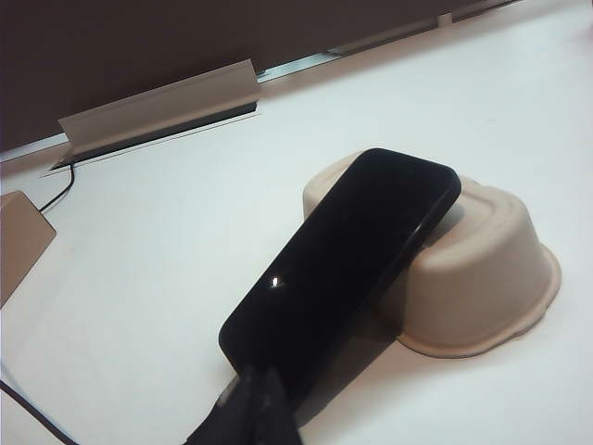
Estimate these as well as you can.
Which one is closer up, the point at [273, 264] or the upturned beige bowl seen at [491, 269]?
upturned beige bowl seen at [491, 269]
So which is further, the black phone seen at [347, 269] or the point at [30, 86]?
point at [30, 86]
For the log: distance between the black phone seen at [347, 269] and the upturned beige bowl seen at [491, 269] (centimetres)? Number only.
7
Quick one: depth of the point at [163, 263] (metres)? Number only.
0.38
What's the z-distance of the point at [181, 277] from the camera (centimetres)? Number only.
36
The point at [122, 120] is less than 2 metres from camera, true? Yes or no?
yes
